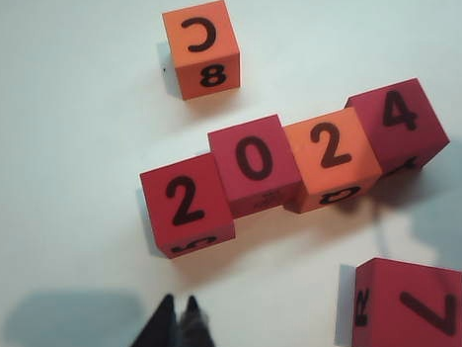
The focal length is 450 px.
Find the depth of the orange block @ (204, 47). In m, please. Close to 0.333 m.
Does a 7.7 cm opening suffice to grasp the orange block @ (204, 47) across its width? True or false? True.
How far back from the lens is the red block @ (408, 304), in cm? About 25.7 cm.
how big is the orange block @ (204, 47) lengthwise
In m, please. Looks like 0.069 m.
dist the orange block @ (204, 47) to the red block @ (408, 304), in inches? Looks like 8.5 in.
